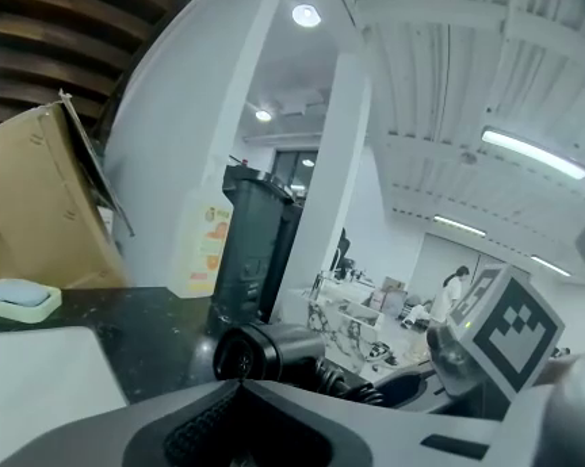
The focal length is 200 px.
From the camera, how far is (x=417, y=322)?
4.270m

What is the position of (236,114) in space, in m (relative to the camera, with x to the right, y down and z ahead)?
(-0.195, -0.476, 0.757)

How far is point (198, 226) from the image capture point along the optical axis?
0.361 meters

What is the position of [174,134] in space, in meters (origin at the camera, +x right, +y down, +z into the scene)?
(-0.509, -0.482, 0.821)

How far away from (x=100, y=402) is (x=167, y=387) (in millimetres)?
67

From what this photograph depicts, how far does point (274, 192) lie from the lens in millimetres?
1166

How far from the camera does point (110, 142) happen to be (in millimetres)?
1400

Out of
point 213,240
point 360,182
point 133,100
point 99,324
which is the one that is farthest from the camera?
point 360,182

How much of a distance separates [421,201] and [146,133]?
15.778 feet

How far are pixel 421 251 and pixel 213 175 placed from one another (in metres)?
5.509

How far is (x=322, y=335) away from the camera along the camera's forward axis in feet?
2.819

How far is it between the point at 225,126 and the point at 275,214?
0.617 metres

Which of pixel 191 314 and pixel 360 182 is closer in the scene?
pixel 191 314

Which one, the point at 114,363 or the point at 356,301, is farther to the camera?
the point at 356,301

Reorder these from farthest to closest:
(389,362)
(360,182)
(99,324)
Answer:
(360,182)
(389,362)
(99,324)

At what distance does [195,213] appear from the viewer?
364 millimetres

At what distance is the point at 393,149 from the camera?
3.031m

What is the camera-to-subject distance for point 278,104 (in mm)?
5307

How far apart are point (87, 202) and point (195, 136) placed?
0.614 meters

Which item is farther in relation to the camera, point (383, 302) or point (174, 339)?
point (383, 302)

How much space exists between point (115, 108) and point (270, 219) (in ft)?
6.318

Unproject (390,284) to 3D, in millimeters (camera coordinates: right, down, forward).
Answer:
(2484, 1184, 4991)

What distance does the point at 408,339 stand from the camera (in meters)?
3.489
